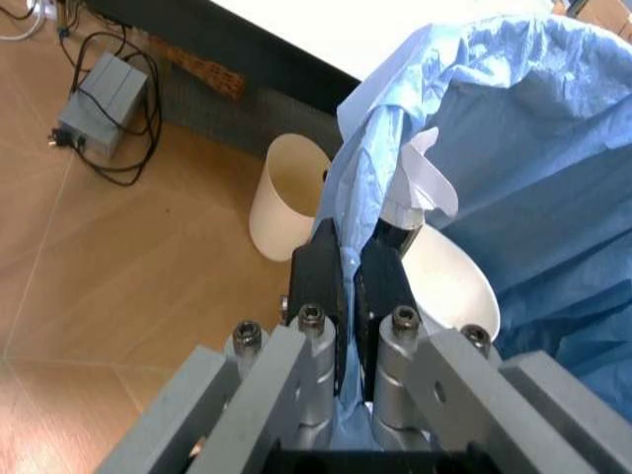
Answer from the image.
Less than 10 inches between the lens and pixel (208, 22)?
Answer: Yes.
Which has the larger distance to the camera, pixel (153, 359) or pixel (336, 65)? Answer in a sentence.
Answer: I think pixel (153, 359).
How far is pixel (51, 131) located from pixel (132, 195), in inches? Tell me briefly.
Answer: roughly 9.4 inches
